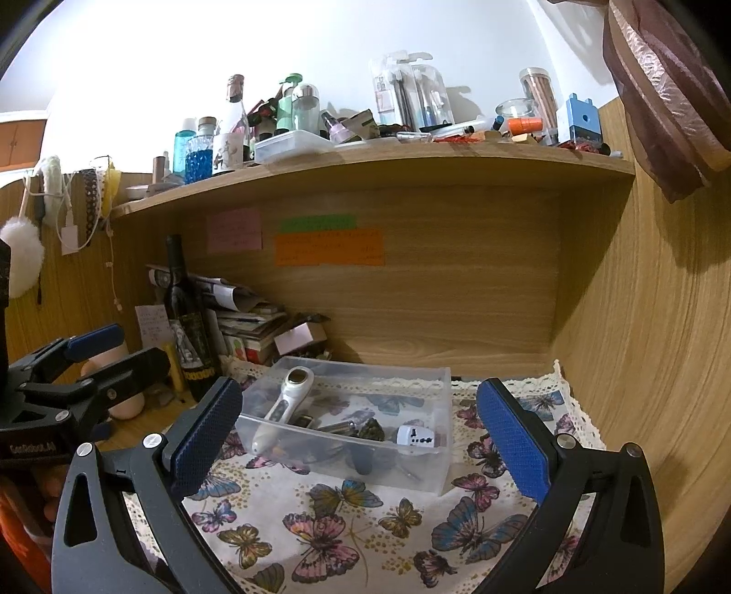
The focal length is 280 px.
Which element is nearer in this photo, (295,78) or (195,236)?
(295,78)

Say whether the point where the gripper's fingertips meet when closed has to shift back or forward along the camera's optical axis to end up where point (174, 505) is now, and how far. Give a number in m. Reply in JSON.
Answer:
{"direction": "back", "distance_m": 0.088}

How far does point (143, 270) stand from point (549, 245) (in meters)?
0.758

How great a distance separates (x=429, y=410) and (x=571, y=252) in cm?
33.6

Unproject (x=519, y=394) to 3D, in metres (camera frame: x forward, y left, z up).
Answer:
(0.382, -0.257, -0.146)

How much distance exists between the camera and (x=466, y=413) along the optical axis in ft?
1.218

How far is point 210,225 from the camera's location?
1.754ft

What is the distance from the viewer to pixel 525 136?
0.199 meters

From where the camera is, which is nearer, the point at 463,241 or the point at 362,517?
the point at 362,517

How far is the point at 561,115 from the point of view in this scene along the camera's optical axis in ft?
0.756

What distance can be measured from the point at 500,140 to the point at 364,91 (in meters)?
0.339

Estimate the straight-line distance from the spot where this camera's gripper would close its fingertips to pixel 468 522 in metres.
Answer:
0.221

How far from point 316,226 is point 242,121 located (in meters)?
0.230

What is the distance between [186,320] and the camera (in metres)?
0.385

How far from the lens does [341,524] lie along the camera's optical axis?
0.216 meters

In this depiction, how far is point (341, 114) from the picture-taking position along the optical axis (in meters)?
0.431

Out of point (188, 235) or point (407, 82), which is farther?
point (188, 235)

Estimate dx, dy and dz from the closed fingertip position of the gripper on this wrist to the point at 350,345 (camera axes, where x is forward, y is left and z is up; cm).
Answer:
(40.7, 1.8, -4.4)

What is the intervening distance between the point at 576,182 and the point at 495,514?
406 millimetres

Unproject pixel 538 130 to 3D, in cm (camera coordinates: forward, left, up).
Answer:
(21.0, -18.9, 18.1)

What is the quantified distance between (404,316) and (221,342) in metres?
0.327

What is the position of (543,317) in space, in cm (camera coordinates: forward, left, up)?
(42.7, -33.0, -2.5)

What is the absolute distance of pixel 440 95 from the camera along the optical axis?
341mm

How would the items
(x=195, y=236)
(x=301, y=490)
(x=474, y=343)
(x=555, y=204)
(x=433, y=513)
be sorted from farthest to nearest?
1. (x=195, y=236)
2. (x=474, y=343)
3. (x=555, y=204)
4. (x=301, y=490)
5. (x=433, y=513)

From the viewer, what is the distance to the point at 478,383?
1.403ft

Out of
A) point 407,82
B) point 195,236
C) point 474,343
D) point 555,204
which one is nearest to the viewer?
point 407,82

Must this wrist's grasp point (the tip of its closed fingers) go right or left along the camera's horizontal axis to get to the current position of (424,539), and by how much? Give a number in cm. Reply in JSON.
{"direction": "right", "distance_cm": 6.0}
